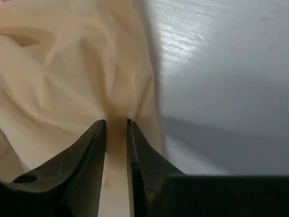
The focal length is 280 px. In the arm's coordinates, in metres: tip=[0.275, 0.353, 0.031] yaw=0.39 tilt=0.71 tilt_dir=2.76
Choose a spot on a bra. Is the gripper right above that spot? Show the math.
Bra: pixel (55, 66)
Spot straight below the gripper: (115, 127)
Gap right in the picture ≈ -0.034 m
Gap up in the picture ≈ 0.029 m
Picture right, in the arm's axes = (cos(yaw), sin(yaw)) = (cos(0.39), sin(0.39)) = (0.925, 0.380)
Picture up, in the arm's axes = (-sin(yaw), cos(yaw)) = (-0.380, 0.925)
Move = gap right × picture right + gap up × picture up = -0.034 × (0.925, 0.380) + 0.029 × (-0.380, 0.925) = (-0.042, 0.014) m
New position = tip + move = (0.275, 0.353) + (-0.042, 0.014) = (0.233, 0.367) m
Distance to move = √((-0.042)² + 0.014²) = 0.044 m
Lined up (within 0.02 m)? 0.044 ≥ 0.02, so no
